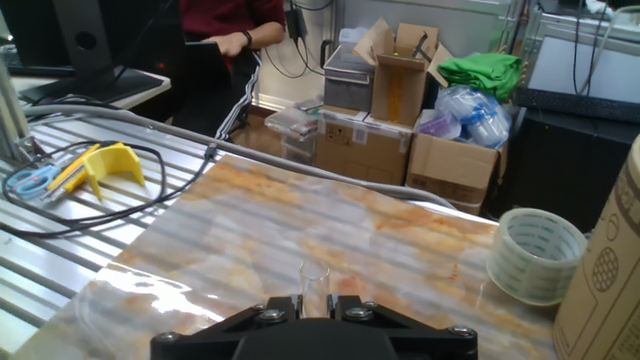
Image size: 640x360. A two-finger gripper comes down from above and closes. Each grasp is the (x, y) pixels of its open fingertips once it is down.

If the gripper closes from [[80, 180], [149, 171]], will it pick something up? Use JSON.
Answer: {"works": true}

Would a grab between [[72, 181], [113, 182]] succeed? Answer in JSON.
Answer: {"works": true}

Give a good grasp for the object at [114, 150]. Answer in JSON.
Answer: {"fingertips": [[84, 182], [143, 166]]}

